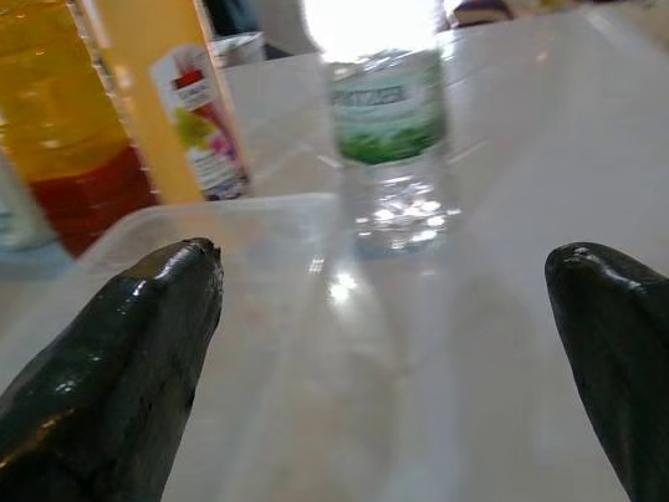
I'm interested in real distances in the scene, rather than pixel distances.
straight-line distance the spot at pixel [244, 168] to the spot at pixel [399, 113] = 11.0 centimeters
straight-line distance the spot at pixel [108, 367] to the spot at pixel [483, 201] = 25.7 centimeters
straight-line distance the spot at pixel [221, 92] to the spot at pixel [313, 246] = 9.5 centimeters
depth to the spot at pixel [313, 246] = 27.2 centimeters
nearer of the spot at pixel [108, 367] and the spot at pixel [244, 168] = The spot at pixel [108, 367]
